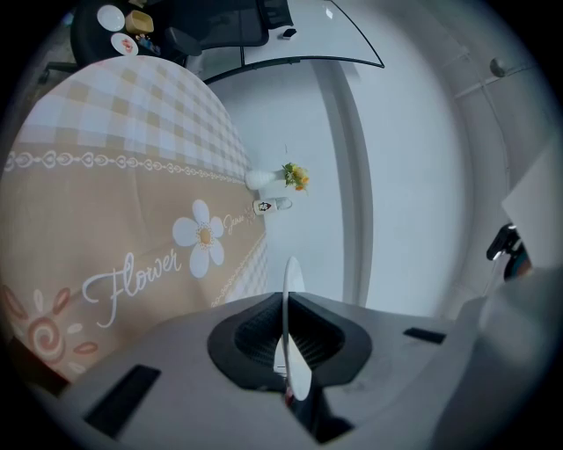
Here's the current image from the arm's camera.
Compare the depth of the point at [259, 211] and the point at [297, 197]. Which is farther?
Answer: The point at [297, 197].
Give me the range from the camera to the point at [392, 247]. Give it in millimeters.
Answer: 727 mm.
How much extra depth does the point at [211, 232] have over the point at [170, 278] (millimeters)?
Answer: 144 mm.
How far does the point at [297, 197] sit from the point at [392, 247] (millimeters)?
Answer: 723 mm.
